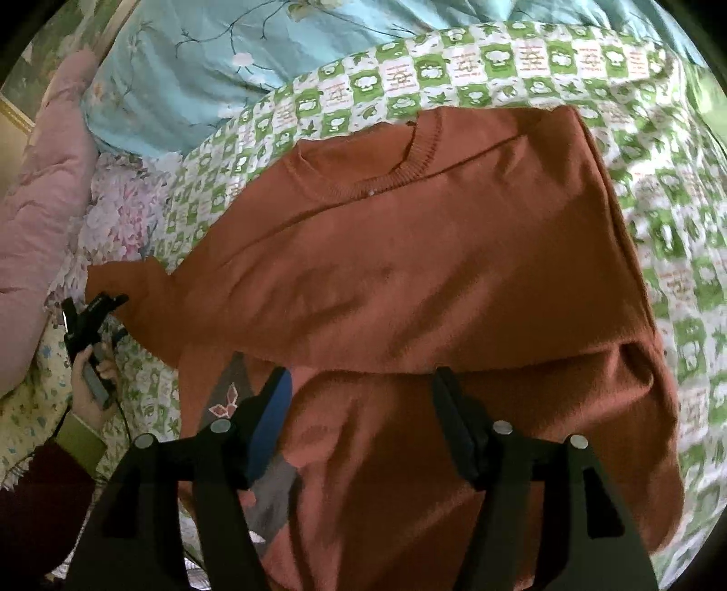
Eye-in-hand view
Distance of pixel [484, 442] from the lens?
Measured from the camera, pixel [484, 442] is 69 mm away.
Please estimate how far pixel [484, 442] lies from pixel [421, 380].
In the real scene, pixel [484, 442] and pixel [421, 380] are separated by 119 mm, point to point.
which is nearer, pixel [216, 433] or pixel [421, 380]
Of pixel [216, 433] and pixel [421, 380], the lower depth value goes to pixel [216, 433].
